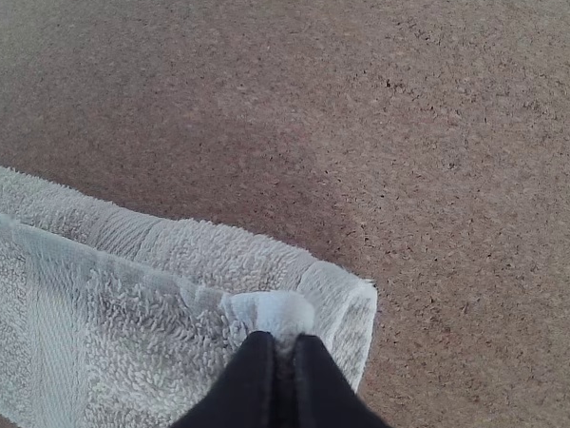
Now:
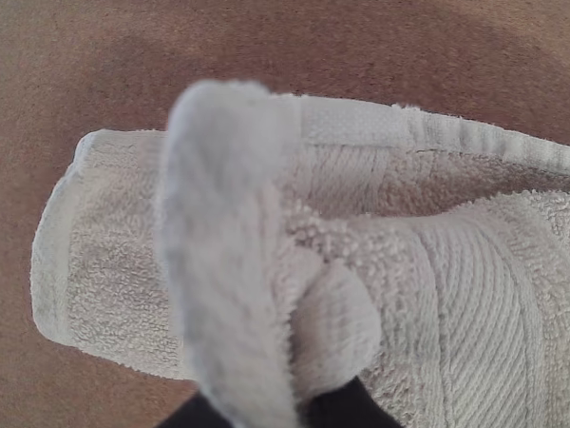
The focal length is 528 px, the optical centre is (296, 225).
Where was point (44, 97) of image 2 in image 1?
[62, 35]
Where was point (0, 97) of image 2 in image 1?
[7, 44]
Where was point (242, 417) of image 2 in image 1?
on the gripper
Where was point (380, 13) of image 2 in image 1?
out of view
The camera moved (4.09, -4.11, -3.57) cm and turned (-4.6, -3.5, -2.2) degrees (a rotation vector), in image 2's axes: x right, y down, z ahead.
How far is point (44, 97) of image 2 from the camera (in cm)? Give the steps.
In image 1: (62, 35)
Lens distortion: too large to triangulate
Depth by eye: about 23.9 cm
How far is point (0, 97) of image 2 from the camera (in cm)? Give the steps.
In image 1: (7, 44)
Lens distortion: too large to triangulate
Depth by eye: about 24.9 cm
